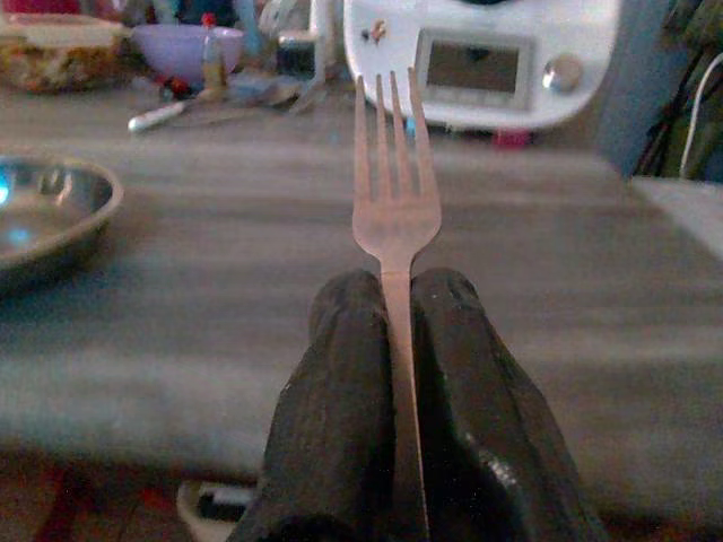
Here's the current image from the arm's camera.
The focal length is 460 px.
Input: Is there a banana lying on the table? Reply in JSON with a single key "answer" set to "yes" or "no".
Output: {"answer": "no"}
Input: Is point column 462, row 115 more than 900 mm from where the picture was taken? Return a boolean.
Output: false
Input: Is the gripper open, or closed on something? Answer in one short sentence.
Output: The gripper is closed on the handle of a utensil.
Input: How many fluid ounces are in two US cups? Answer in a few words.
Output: 16 fluid ounces
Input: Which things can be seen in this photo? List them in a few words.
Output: Fork, metal bowl or pan, purple bowl, small bottle, white device, table
